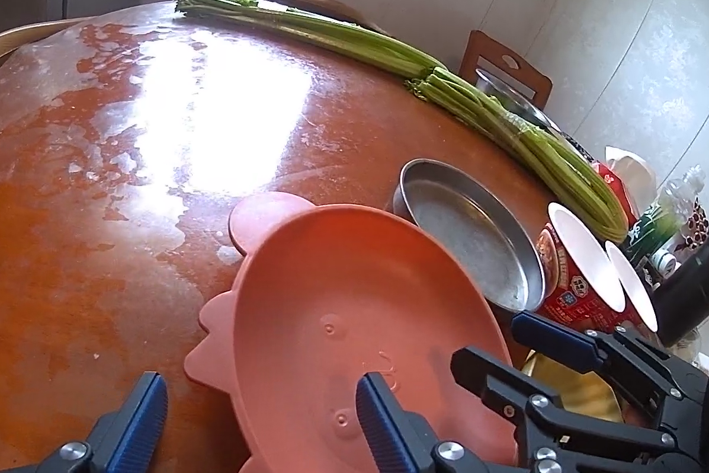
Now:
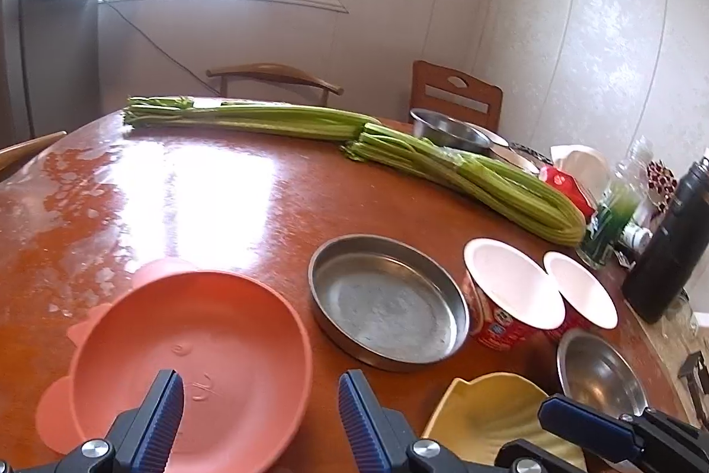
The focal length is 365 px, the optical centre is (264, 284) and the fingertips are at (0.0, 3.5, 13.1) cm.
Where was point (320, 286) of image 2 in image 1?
[409, 201]
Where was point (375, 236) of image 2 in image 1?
[457, 170]
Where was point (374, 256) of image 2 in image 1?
[452, 191]
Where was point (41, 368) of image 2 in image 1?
[46, 238]
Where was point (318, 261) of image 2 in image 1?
[405, 177]
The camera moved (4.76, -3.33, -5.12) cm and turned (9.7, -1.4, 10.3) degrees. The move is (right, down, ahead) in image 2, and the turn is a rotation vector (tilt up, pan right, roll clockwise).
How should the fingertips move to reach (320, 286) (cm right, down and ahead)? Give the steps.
Same point in image 1: (409, 201)
Lens distortion: too large to triangulate
Depth by eye ≈ 28.9 cm
Right of the camera = (x − centre x) × depth ÷ focal length = (320 − 264) × 28.9 ÷ 365 = 4.4 cm
Down from the camera = (y − centre y) × depth ÷ focal length = (286 − 284) × 28.9 ÷ 365 = 0.2 cm
From the fingertips = (right, down, depth) − fingertips = (4.4, 0.2, 28.9) − (0.0, 3.5, 13.1) = (4.4, -3.3, 15.8) cm
Between the fingers? no
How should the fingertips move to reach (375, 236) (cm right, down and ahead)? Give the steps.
Same point in image 1: (457, 170)
Lens distortion: too large to triangulate
Depth by eye ≈ 31.8 cm
Right of the camera ≈ 10.0 cm
Down from the camera ≈ -4.3 cm
From the fingertips = (right, down, depth) − fingertips = (10.0, -4.3, 31.8) − (0.0, 3.5, 13.1) = (10.0, -7.8, 18.7) cm
Between the fingers? no
